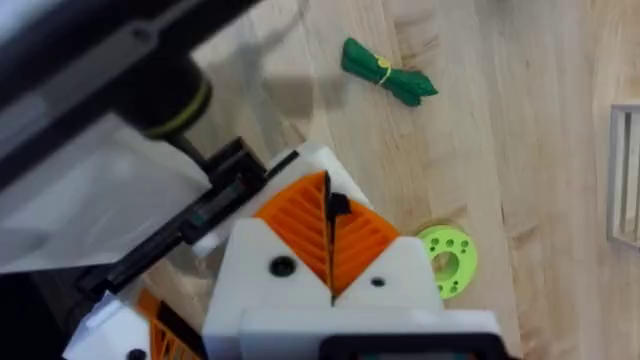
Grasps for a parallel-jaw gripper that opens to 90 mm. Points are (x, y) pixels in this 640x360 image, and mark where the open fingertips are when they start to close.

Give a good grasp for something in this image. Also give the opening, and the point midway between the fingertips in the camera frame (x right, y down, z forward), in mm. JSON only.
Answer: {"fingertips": [[372, 95], [392, 54]], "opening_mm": 45, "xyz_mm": [58, -99, 368]}

